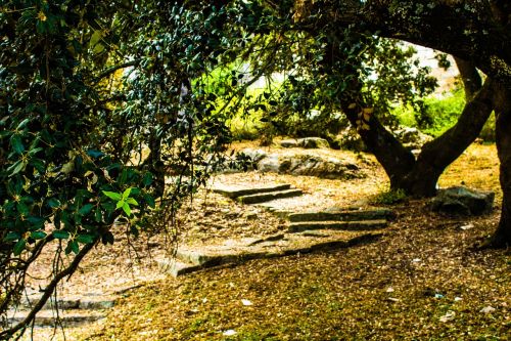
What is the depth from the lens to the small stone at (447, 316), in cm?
517.0
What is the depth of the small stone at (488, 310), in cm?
524.2
